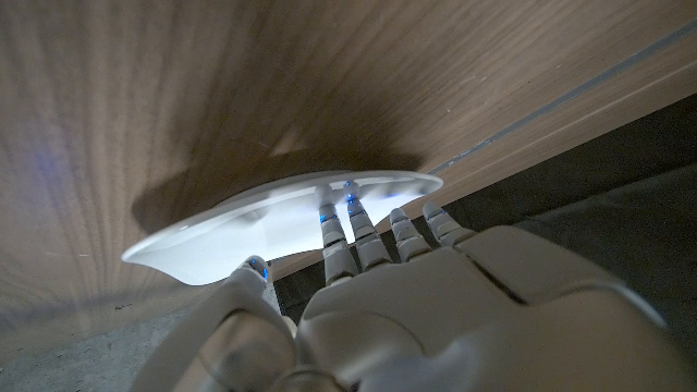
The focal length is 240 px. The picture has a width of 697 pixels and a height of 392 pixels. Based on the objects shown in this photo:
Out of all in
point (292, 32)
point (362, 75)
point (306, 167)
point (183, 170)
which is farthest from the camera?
point (306, 167)

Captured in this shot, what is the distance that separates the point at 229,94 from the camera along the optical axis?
84mm

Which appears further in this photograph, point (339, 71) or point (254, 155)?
point (254, 155)

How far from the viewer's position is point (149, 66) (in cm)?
6.8

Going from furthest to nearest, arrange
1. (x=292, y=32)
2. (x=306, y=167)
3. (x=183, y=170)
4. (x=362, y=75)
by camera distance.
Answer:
(x=306, y=167)
(x=183, y=170)
(x=362, y=75)
(x=292, y=32)

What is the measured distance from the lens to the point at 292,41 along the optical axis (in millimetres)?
73

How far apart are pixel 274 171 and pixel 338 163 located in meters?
0.040

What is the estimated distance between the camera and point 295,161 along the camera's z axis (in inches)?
5.46

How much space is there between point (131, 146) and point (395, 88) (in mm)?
109

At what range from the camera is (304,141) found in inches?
4.91

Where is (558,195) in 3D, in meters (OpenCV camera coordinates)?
(0.368, -0.011, 0.415)

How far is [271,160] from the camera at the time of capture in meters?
0.132

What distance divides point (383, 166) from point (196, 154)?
12.1 centimetres

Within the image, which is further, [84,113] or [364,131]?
[364,131]

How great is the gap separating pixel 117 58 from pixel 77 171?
63mm

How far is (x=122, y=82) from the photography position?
0.069 metres

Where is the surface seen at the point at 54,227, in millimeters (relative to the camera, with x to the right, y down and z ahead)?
(-154, 12, 130)

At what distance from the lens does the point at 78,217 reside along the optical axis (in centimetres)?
12.9

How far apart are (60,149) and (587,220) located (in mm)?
576

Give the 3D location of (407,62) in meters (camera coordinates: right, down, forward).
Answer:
(0.025, -0.050, 0.095)

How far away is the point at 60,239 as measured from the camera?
145 millimetres

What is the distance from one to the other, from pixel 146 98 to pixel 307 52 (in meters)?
0.053

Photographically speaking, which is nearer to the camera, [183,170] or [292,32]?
[292,32]
